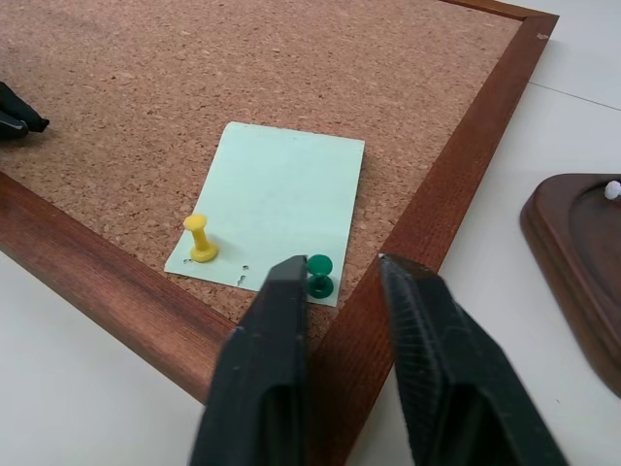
- Is the point at column 257, row 104 or the point at column 522, row 265 the nearer one? Format: JSON
- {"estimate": "point at column 522, row 265"}
- Compare the depth of the point at column 180, row 353 and the point at column 476, row 309. Which is farther? Format: JSON
- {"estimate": "point at column 476, row 309"}
- what is distance of the point at column 325, row 63 to the camera
Report lengths in inches. Format: JSON
- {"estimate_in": 7.5}
- What is the distance between the camera and the point at column 214, row 239? Report lengths in inches. Format: JSON
- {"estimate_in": 4.6}
- Find out if the point at column 179, row 416 is farther than 2 inches from the camera
Format: JSON
- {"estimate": true}
